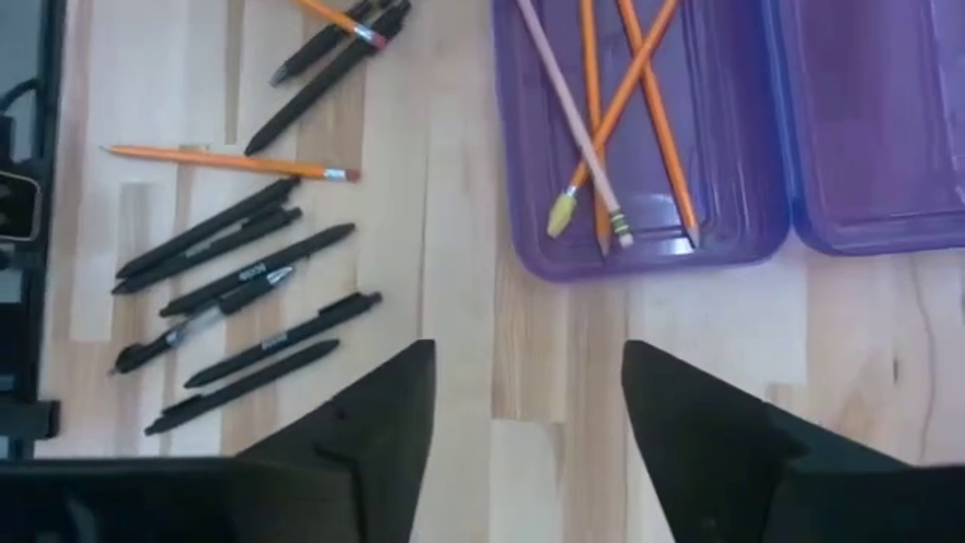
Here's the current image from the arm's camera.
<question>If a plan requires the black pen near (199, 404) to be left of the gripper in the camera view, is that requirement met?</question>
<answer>yes</answer>
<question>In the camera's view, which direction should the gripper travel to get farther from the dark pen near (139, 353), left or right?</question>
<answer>right</answer>
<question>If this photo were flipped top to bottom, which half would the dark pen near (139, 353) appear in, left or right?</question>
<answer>left</answer>
